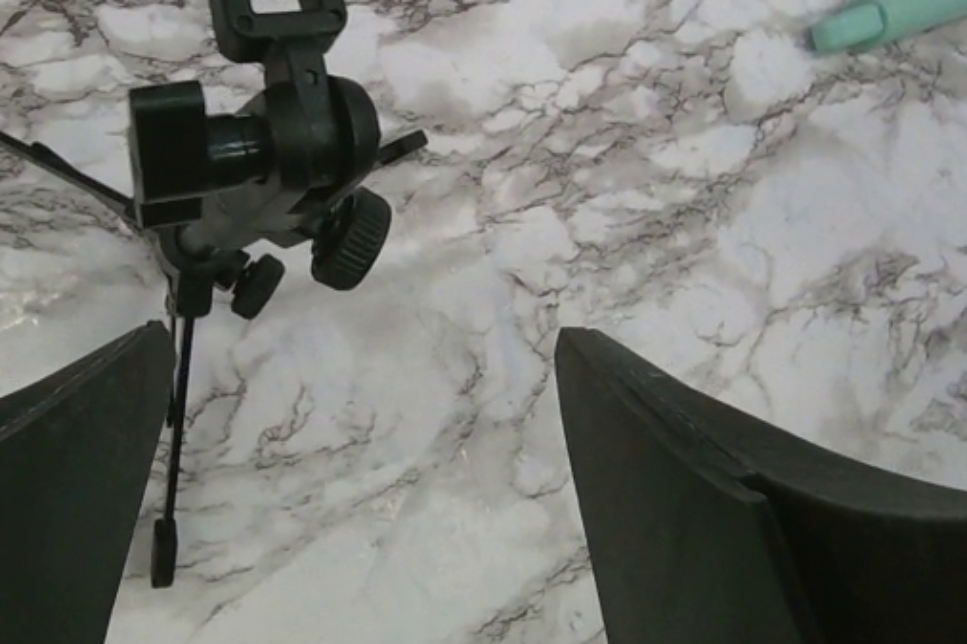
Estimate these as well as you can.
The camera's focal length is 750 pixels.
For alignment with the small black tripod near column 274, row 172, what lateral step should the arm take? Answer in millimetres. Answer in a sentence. The side-to-side move that centers the gripper on the small black tripod near column 274, row 172 is 12 mm left.
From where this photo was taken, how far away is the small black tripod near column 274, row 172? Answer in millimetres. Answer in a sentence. Relative to the camera, the small black tripod near column 274, row 172 sits at a depth of 112 mm.
